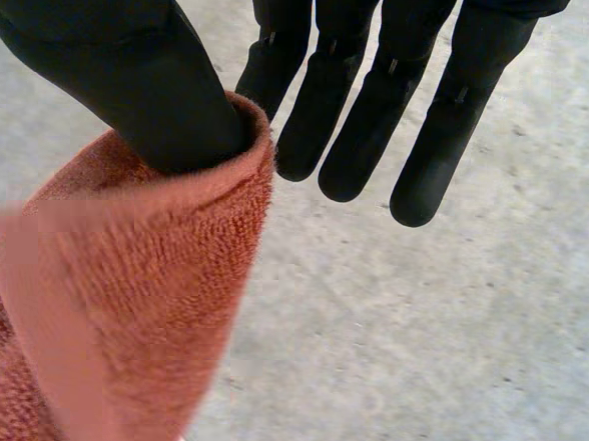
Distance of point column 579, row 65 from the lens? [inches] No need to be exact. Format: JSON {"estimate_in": 21}
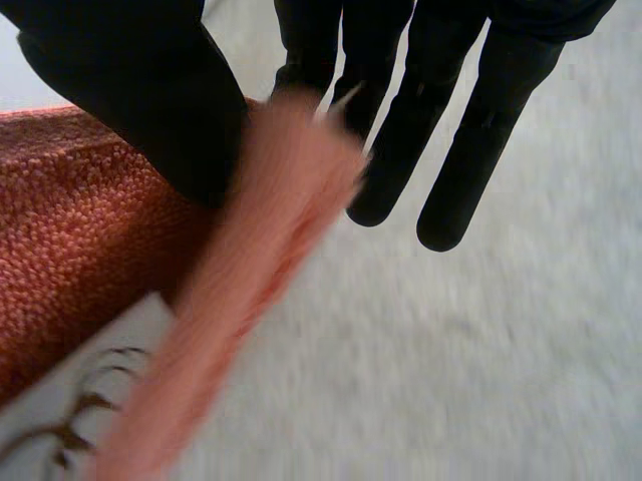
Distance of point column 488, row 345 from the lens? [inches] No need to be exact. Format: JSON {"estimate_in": 24}
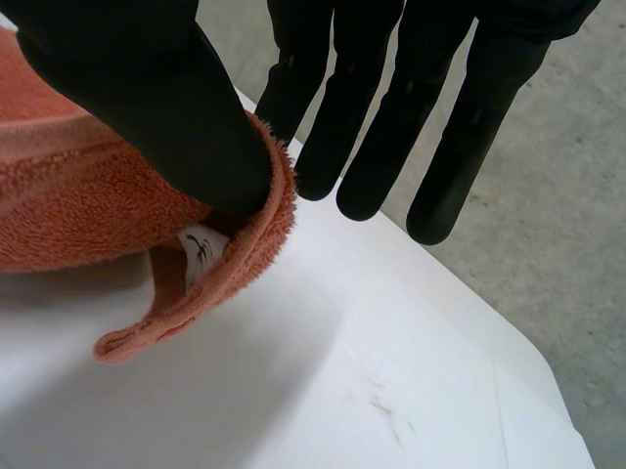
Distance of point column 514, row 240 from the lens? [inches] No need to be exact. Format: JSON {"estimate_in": 22}
